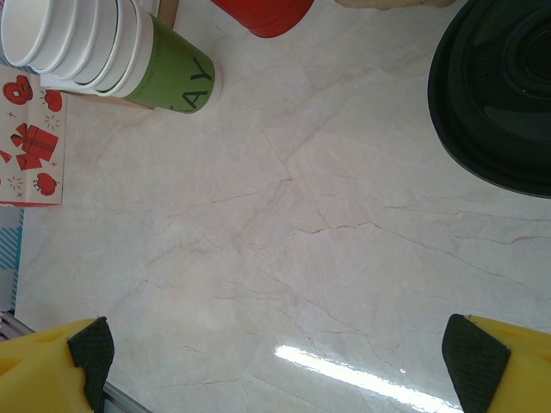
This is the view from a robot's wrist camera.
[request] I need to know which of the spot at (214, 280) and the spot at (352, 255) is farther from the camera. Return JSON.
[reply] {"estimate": "spot at (214, 280)"}
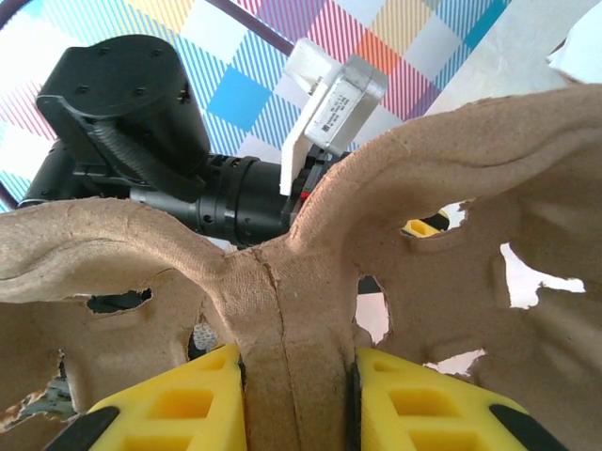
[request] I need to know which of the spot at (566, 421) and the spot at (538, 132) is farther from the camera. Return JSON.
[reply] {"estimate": "spot at (566, 421)"}
